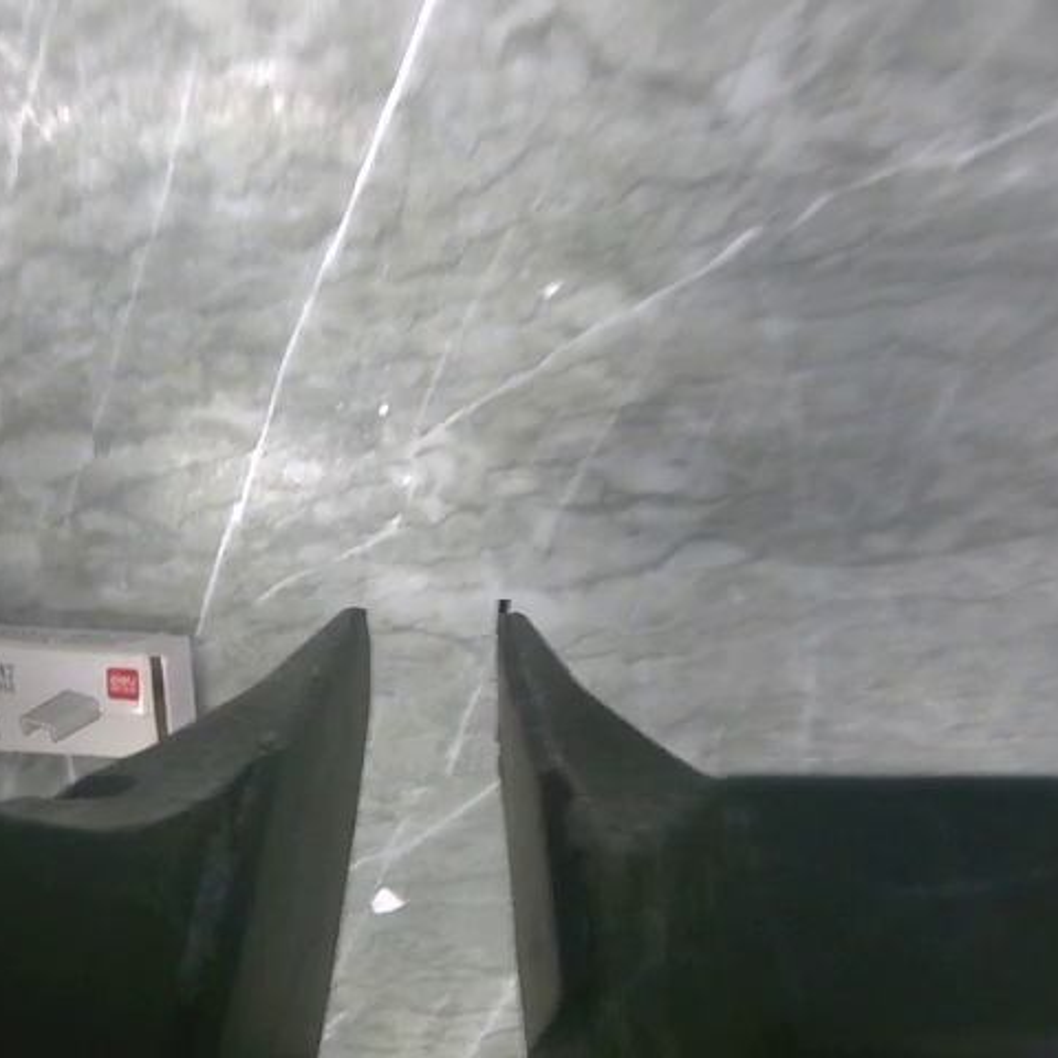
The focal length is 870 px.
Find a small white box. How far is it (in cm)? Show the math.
Position in the image: (76, 693)
Opposite edges: (69, 755), (76, 631)
Size in pixels = sqrt((76 - 69)^2 + (755 - 631)^2) = 124 px
Real size ≈ 3.2 cm
Distance = focal length * real size / size in pixels = 870 * 3.2 / 124 = 22.5 cm
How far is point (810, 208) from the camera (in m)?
0.187
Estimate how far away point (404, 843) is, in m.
0.250
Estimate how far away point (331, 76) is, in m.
0.185
